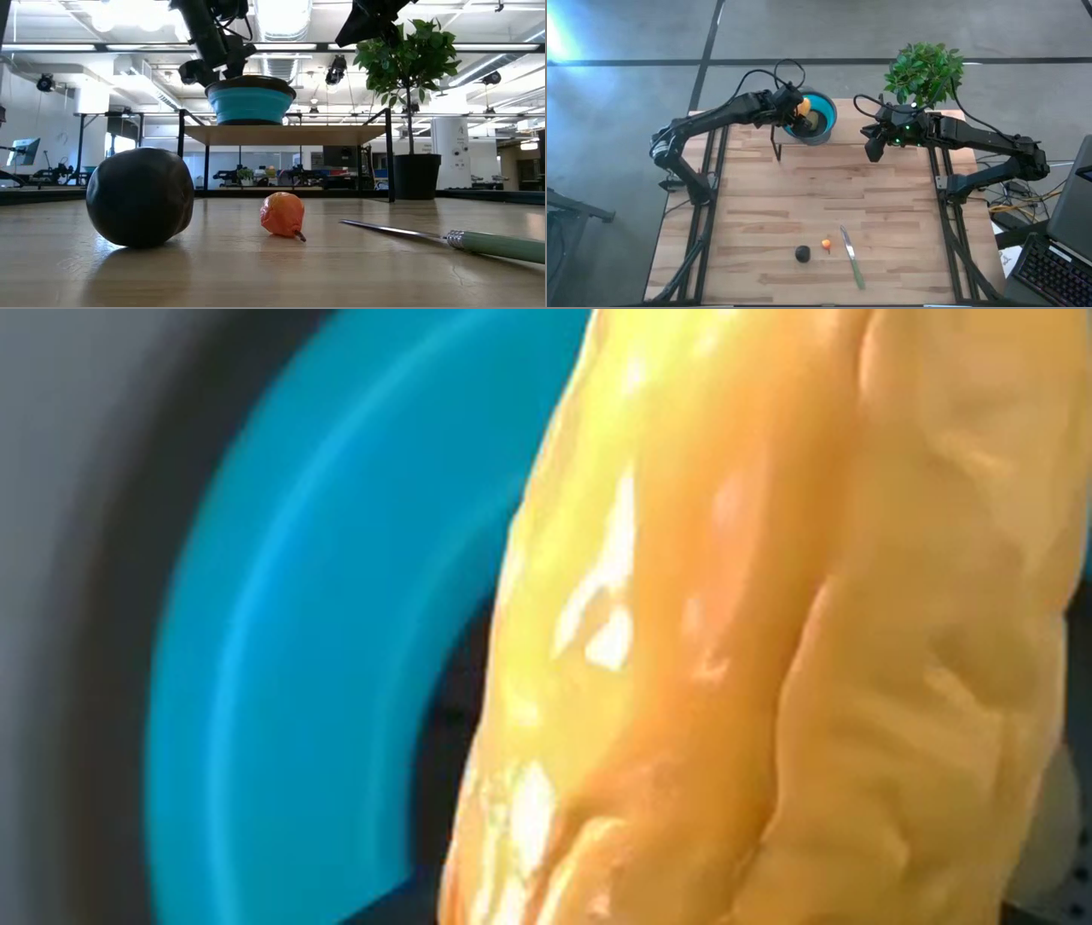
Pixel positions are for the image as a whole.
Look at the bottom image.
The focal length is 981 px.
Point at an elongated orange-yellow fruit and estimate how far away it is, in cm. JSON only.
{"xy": [767, 706], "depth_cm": 6.4}
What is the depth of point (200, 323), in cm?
11.7
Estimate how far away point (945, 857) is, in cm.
6.7
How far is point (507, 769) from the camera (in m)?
0.074
